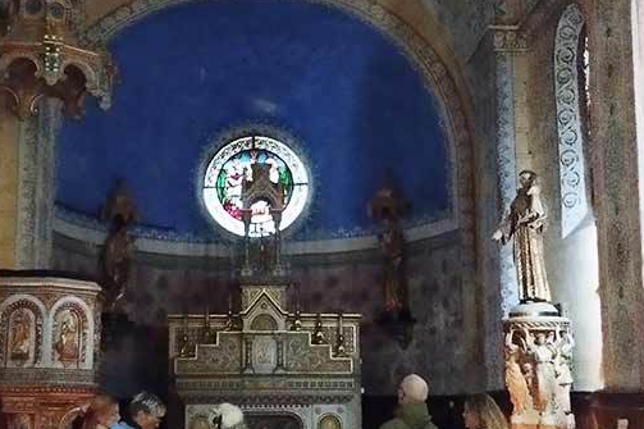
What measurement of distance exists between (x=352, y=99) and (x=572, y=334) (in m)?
8.15

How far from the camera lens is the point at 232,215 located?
793 inches

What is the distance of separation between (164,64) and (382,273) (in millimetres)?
5330

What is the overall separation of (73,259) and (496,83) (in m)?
7.25

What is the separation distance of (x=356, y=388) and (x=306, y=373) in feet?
2.57

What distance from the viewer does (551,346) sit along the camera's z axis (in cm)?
1221

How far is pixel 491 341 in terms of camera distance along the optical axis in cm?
1574

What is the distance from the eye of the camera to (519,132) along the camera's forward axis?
15.2 meters

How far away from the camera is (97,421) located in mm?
7012

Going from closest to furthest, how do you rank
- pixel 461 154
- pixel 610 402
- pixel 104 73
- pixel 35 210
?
pixel 610 402 < pixel 104 73 < pixel 35 210 < pixel 461 154

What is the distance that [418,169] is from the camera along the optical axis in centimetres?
1936

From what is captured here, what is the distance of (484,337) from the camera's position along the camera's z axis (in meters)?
16.2

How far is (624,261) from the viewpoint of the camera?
386 inches

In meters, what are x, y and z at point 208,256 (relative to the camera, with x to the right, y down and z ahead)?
(-2.05, 0.76, 19.79)

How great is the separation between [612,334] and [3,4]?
25.3 ft

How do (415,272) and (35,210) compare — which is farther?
(415,272)

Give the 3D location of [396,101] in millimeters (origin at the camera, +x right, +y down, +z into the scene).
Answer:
(1311, -2002, 19694)

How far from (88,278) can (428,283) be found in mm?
8253

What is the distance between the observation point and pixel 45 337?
1095 cm

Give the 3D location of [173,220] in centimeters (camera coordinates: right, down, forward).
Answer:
(-267, 12, 1975)

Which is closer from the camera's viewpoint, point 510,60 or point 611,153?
point 611,153

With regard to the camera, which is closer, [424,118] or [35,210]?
[35,210]

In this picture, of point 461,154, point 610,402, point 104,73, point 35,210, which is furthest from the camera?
point 461,154
